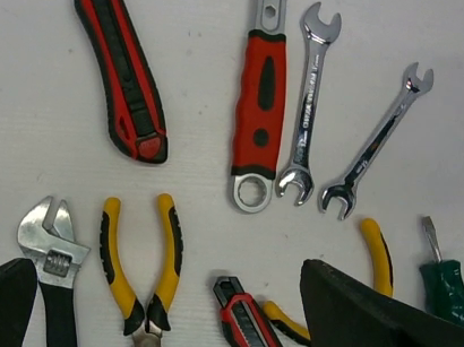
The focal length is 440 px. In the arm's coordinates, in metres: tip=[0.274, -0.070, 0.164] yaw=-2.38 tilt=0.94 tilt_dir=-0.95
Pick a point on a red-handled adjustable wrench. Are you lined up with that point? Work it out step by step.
Red-handled adjustable wrench: pixel (260, 106)
Spot straight below the gripper: (133, 251)
Error right in the picture ≈ 0.090 m
Error up in the picture ≈ 0.103 m
Picture right, in the arm's axes = (cos(yaw), sin(yaw)) = (cos(-2.38), sin(-2.38)) = (-0.724, -0.690)
Picture up, in the arm's axes = (-sin(yaw), cos(yaw)) = (0.690, -0.724)
Move = error right * picture right + error up * picture up = 0.090 * (-0.724, -0.690) + 0.103 * (0.690, -0.724) = (0.006, -0.137) m
Goal = tip + move = (0.274, -0.070) + (0.006, -0.137) = (0.280, -0.207) m
Length of the move = sqrt(0.006^2 + (-0.137)^2) = 0.137 m
Lined up (within 0.02 m)? 0.137 >= 0.02, so no
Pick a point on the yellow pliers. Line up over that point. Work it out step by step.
Yellow pliers: pixel (147, 323)
Spot straight below the gripper: (133, 251)
Error right in the picture ≈ 0.009 m
Error up in the picture ≈ -0.051 m
Picture right, in the arm's axes = (cos(yaw), sin(yaw)) = (cos(-2.38), sin(-2.38)) = (-0.724, -0.690)
Picture up, in the arm's axes = (-sin(yaw), cos(yaw)) = (0.690, -0.724)
Move = error right * picture right + error up * picture up = 0.009 * (-0.724, -0.690) + (-0.051) * (0.690, -0.724) = (-0.042, 0.031) m
Goal = tip + move = (0.274, -0.070) + (-0.042, 0.031) = (0.232, -0.039) m
Length of the move = sqrt((-0.042)^2 + 0.031^2) = 0.052 m
Lined up to begin with (within 0.02 m)? 0.052 >= 0.02, so no
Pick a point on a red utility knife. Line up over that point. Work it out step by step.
Red utility knife: pixel (137, 126)
Spot straight below the gripper: (133, 251)
Error right in the picture ≈ 0.001 m
Error up in the picture ≈ 0.086 m
Picture right, in the arm's axes = (cos(yaw), sin(yaw)) = (cos(-2.38), sin(-2.38)) = (-0.724, -0.690)
Picture up, in the arm's axes = (-sin(yaw), cos(yaw)) = (0.690, -0.724)
Move = error right * picture right + error up * picture up = 0.001 * (-0.724, -0.690) + 0.086 * (0.690, -0.724) = (0.059, -0.063) m
Goal = tip + move = (0.274, -0.070) + (0.059, -0.063) = (0.333, -0.133) m
Length of the move = sqrt(0.059^2 + (-0.063)^2) = 0.086 m
Lined up to begin with (within 0.02 m)? 0.086 >= 0.02, so no
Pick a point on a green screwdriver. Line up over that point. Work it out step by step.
Green screwdriver: pixel (448, 301)
Spot straight below the gripper: (133, 251)
Error right in the picture ≈ 0.236 m
Error up in the picture ≈ -0.041 m
Picture right, in the arm's axes = (cos(yaw), sin(yaw)) = (cos(-2.38), sin(-2.38)) = (-0.724, -0.690)
Picture up, in the arm's axes = (-sin(yaw), cos(yaw)) = (0.690, -0.724)
Move = error right * picture right + error up * picture up = 0.236 * (-0.724, -0.690) + (-0.041) * (0.690, -0.724) = (-0.199, -0.133) m
Goal = tip + move = (0.274, -0.070) + (-0.199, -0.133) = (0.075, -0.203) m
Length of the move = sqrt((-0.199)^2 + (-0.133)^2) = 0.239 m
Lined up to begin with (within 0.02 m)? 0.239 >= 0.02, so no
